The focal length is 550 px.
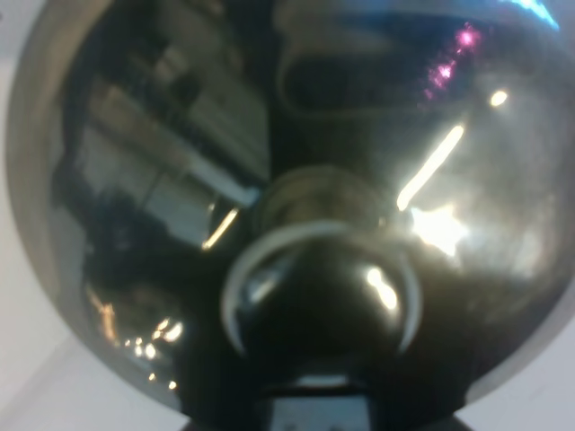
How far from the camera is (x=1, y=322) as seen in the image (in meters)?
0.389

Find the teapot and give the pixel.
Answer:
(287, 206)
